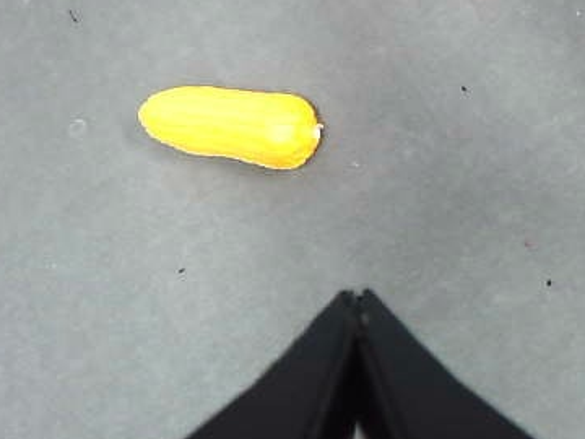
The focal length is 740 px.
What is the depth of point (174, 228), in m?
0.493
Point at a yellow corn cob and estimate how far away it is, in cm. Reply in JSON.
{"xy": [257, 127], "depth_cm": 45.7}
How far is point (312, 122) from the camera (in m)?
0.462
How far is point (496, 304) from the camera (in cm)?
41.7
